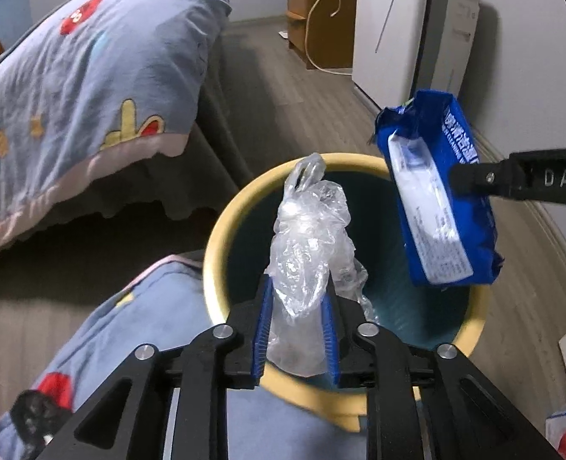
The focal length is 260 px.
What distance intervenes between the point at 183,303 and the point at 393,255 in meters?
0.278

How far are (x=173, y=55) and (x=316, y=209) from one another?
19.4 cm

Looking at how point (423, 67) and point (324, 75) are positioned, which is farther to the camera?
point (324, 75)

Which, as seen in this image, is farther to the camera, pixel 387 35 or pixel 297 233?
pixel 387 35

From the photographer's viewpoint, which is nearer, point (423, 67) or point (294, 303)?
point (294, 303)

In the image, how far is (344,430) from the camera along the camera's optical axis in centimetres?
15.4

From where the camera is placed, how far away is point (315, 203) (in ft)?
0.456

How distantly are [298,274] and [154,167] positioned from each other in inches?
13.00

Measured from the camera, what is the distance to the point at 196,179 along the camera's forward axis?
1.327ft

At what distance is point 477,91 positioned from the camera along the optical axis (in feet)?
1.912

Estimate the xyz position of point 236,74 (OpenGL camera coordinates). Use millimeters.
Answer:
(-243, 774, -1129)

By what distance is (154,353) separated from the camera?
0.065 metres

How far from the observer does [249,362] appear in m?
0.069

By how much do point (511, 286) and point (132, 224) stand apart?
93.3 centimetres

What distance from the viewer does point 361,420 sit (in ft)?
0.454

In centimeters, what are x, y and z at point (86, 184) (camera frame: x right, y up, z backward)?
(-24.1, 5.2, -25.0)

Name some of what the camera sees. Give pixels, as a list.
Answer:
- crumpled clear plastic bag [307,242]

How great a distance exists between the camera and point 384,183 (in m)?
0.283
